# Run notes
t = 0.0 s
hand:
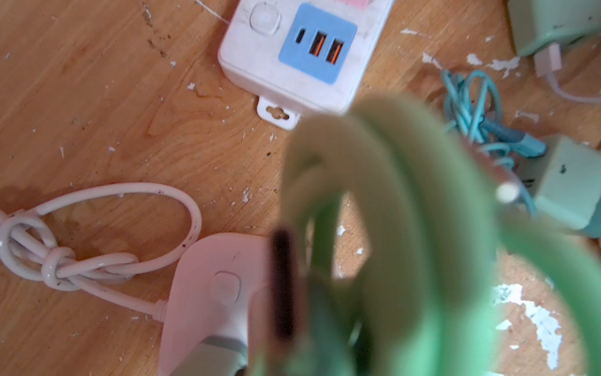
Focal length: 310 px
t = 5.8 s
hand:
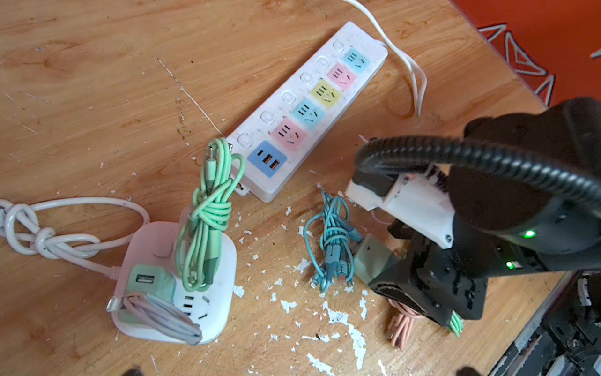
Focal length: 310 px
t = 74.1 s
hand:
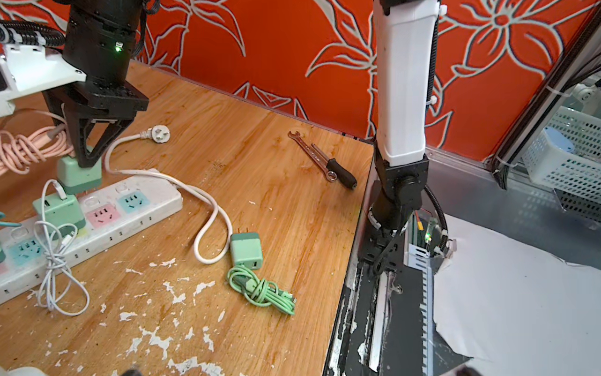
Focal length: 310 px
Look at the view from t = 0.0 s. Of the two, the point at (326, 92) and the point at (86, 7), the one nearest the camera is the point at (326, 92).
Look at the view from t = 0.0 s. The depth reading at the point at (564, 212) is 170 mm.
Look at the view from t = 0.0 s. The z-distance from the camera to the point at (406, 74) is 206 mm.
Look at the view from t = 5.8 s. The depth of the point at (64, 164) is 328 mm.
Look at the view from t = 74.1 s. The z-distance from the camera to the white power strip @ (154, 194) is 470 mm.
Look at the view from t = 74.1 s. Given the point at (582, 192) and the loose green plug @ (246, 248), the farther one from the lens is the point at (582, 192).
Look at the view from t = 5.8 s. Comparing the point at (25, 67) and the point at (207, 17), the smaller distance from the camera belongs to the point at (25, 67).
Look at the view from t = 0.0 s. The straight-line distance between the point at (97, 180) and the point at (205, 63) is 100 mm.
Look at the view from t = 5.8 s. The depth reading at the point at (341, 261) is 329 mm.
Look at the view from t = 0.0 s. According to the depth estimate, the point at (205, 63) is 209 mm from the camera.
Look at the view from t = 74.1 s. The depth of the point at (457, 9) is 630 mm.
